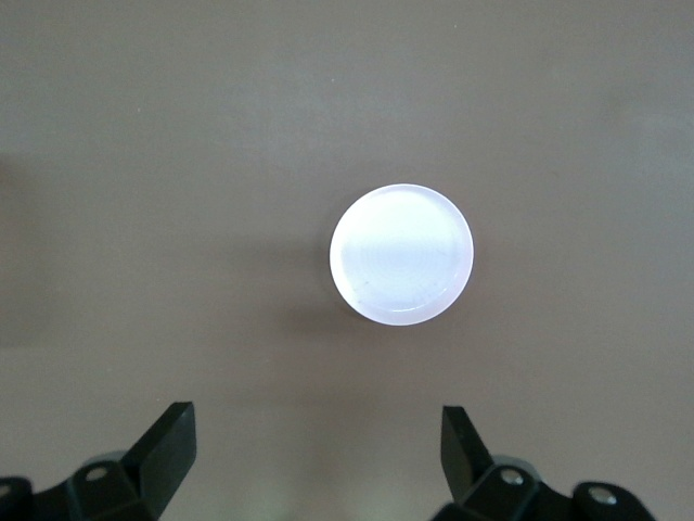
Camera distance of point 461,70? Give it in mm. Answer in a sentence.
The estimated depth of point 461,70 from the camera is 514 millimeters.
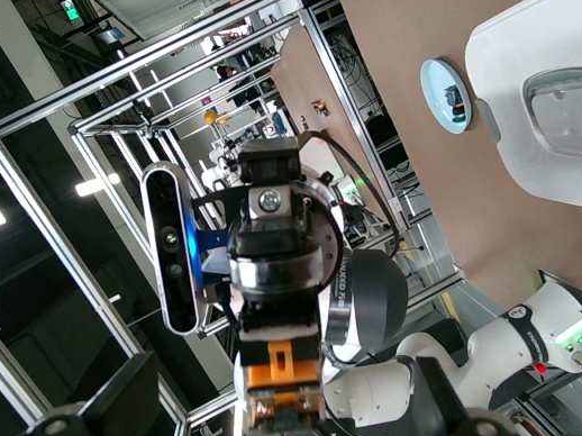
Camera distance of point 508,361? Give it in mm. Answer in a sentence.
The estimated depth of point 508,361 from the camera is 871 millimeters.
